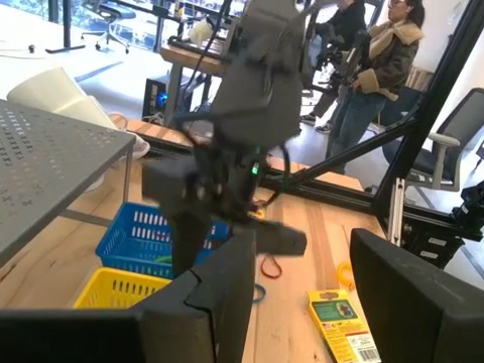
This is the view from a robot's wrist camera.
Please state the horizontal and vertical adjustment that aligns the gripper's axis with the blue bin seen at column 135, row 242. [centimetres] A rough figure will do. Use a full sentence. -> Move the gripper 22 cm to the left and 19 cm down.
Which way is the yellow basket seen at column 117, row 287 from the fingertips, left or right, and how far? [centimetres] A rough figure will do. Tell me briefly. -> Should be 19 cm to the left.
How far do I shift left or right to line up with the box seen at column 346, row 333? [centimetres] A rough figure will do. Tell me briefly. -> Should be 8 cm to the right.
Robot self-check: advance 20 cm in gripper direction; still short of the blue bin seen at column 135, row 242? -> yes
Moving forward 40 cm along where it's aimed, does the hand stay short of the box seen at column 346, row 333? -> no
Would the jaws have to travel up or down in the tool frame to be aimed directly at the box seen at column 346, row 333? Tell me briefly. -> It's down in the gripper's frame.
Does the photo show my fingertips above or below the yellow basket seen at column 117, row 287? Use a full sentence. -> The fingertips appear above the yellow basket seen at column 117, row 287 in the photo.
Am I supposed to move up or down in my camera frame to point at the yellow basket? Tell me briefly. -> In the picture, down.
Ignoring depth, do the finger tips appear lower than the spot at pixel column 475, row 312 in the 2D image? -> No.
